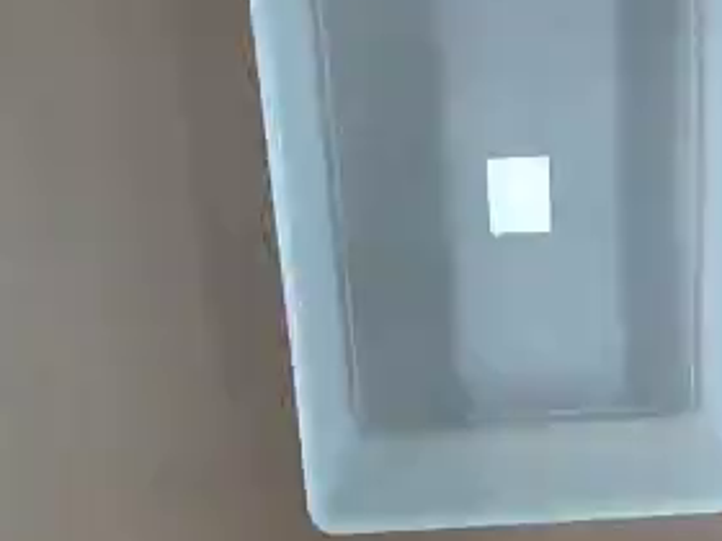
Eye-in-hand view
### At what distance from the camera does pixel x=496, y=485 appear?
Approximately 55.1cm.

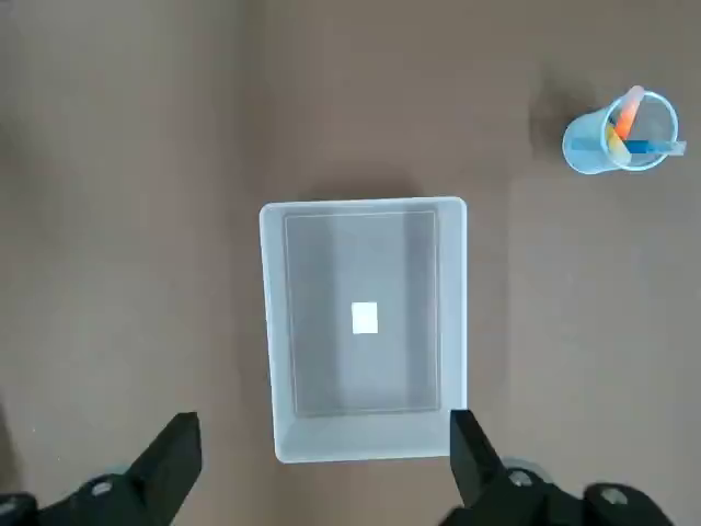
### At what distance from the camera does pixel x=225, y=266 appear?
Approximately 59.5cm.

